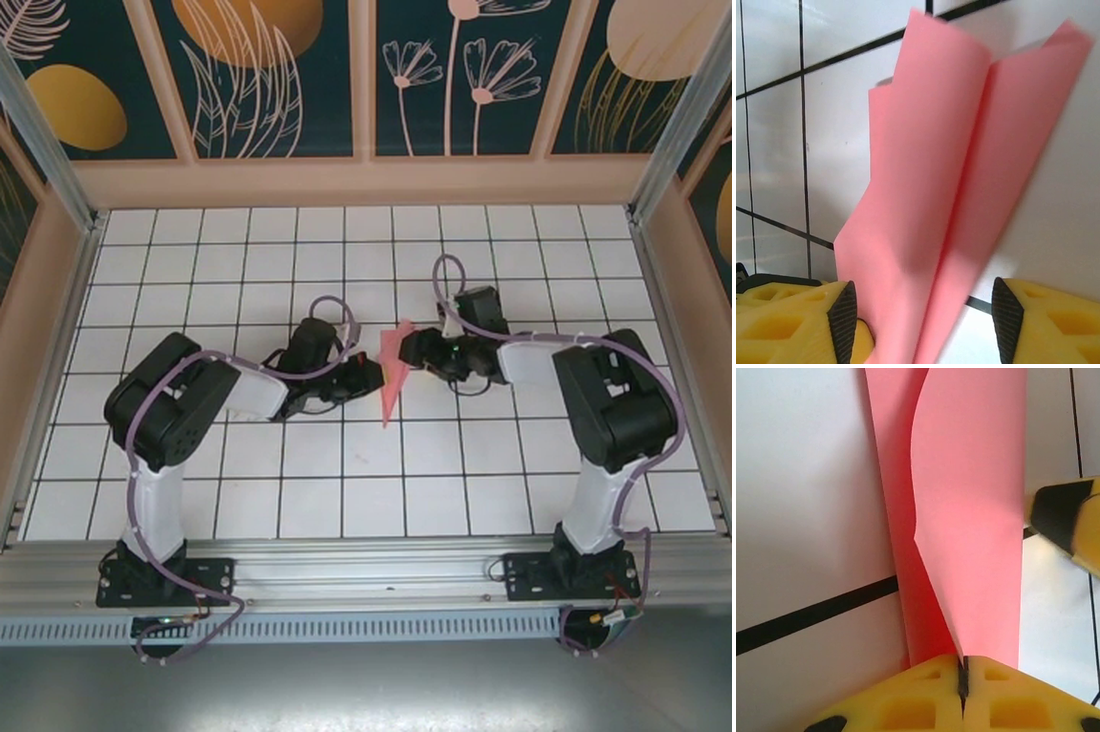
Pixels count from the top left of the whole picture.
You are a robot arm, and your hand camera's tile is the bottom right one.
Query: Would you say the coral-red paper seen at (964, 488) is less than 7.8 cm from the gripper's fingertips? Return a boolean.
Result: True
